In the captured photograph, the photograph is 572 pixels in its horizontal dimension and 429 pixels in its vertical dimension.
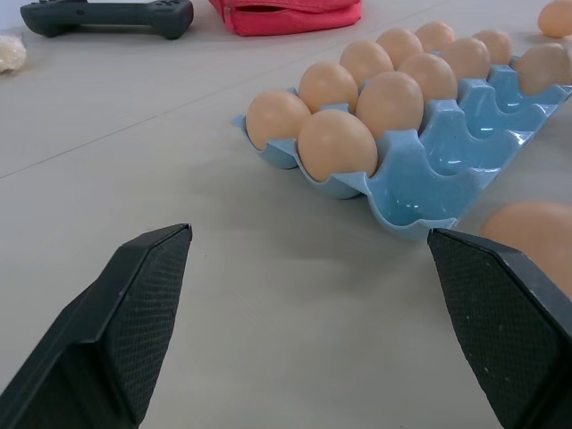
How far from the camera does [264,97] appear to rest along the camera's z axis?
0.641ft

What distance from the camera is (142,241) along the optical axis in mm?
77

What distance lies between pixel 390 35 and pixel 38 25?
446 millimetres

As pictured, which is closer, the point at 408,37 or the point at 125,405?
the point at 125,405

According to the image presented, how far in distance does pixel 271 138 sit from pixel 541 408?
16.1 cm

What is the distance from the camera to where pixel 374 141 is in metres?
0.18

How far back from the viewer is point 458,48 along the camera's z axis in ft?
0.81

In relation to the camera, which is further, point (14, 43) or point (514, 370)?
point (14, 43)

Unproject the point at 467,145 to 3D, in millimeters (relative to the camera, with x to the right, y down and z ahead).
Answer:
(105, -41, 201)

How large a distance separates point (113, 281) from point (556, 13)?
510 millimetres

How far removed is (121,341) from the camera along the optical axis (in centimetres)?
6.1

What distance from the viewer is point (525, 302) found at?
63mm

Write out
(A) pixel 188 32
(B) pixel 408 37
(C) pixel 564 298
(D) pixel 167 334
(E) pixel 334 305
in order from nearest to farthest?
(C) pixel 564 298, (D) pixel 167 334, (E) pixel 334 305, (B) pixel 408 37, (A) pixel 188 32

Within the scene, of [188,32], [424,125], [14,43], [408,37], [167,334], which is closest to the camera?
[167,334]

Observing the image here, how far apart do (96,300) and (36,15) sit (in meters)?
0.54

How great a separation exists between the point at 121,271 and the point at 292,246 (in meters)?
0.11

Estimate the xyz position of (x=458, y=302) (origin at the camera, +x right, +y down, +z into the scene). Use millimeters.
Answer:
(43, 21, 87)

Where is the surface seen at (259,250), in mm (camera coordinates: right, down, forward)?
(-12, 16, 172)

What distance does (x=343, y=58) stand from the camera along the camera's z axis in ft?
0.82

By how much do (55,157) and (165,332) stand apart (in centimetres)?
22.6

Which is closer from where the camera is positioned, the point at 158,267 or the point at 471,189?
the point at 158,267

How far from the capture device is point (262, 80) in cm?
33.2

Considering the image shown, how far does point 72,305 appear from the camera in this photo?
0.06 meters
